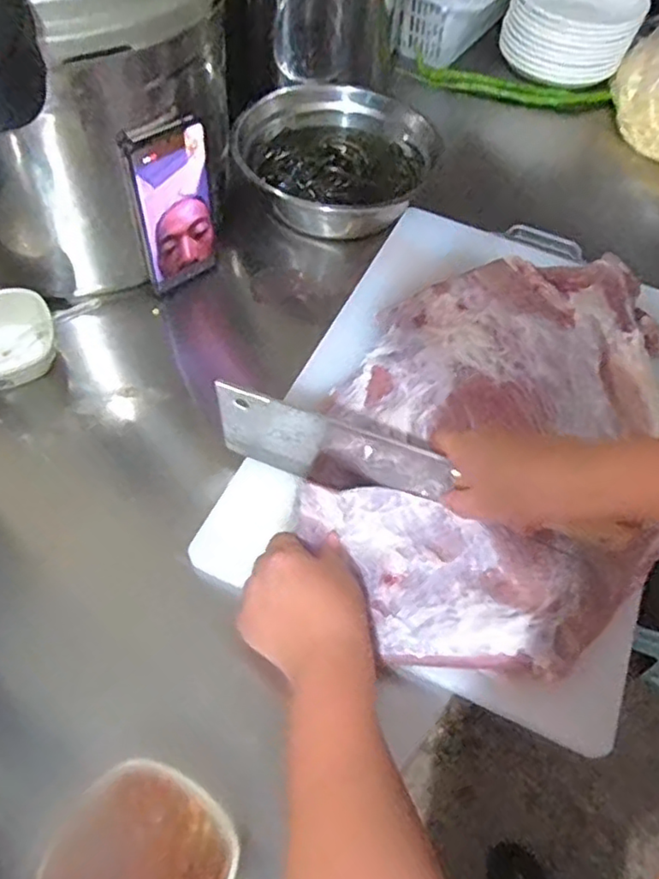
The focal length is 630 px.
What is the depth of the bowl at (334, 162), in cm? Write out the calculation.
Edges: (230, 152), (438, 152)
True size across the line of sight ≈ 23.7 cm
Size in the image = 438 − 230 = 208 px
Depth = focal length × true size / size in the image = 630 × 23.7 / 208 = 71.8 cm
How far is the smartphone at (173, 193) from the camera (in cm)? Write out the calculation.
Edges: (149, 124), (185, 282)
True size across the line of sight ≈ 15.5 cm
Size in the image = √((185 − 149)² + (282 − 124)²) = 162 px
Depth = focal length × true size / size in the image = 630 × 15.5 / 162 = 60.3 cm
